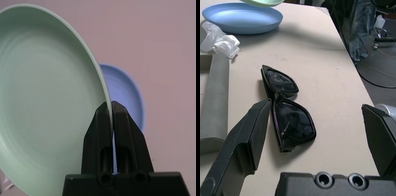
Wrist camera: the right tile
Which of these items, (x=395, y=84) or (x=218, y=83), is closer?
(x=218, y=83)

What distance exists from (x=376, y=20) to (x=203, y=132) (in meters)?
3.186

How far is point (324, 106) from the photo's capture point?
0.237 meters

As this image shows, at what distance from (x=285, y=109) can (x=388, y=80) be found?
6.198ft

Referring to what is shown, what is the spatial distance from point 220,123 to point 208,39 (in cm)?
20.4

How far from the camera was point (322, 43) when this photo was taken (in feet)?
1.303

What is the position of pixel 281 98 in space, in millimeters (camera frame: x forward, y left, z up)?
(204, 21, -1)

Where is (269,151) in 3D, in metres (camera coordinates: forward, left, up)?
(0.174, 0.030, -0.057)

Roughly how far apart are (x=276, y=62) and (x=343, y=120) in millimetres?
174

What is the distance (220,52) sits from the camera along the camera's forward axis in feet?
0.976

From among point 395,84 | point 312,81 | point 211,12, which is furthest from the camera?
point 395,84

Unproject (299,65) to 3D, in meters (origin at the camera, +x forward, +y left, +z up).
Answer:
(0.317, -0.003, 0.065)

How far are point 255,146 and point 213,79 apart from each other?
0.521 feet

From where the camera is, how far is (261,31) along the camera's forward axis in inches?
14.86

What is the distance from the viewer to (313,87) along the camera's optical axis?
26.9 centimetres

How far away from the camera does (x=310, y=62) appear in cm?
32.7

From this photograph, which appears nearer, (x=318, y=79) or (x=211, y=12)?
(x=318, y=79)

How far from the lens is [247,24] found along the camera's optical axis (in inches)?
16.10

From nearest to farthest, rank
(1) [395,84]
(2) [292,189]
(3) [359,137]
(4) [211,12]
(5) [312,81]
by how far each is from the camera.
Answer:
(2) [292,189] → (3) [359,137] → (5) [312,81] → (4) [211,12] → (1) [395,84]

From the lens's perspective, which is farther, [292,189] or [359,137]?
[359,137]

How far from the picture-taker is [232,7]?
46.2 cm

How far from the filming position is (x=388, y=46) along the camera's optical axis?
8.027ft

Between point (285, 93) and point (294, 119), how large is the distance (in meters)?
0.048
